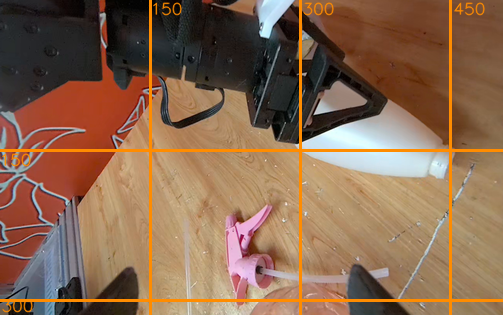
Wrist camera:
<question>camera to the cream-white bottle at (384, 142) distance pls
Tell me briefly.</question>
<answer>I'd estimate 213 mm.</answer>
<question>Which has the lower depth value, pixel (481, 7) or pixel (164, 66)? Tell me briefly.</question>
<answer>It looks like pixel (164, 66) is nearer.</answer>
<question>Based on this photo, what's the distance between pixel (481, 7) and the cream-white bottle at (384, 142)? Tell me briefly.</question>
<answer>Roughly 186 mm in a straight line.</answer>
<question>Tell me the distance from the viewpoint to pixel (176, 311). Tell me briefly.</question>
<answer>366 mm from the camera.</answer>
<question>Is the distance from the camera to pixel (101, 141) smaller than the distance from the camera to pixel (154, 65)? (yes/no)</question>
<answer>no</answer>
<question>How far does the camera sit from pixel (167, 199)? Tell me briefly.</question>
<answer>That's 452 mm.</answer>
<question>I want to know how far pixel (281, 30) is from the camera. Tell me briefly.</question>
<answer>Somewhere near 173 mm.</answer>
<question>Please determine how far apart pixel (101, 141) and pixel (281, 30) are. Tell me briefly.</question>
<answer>610 mm or so.</answer>
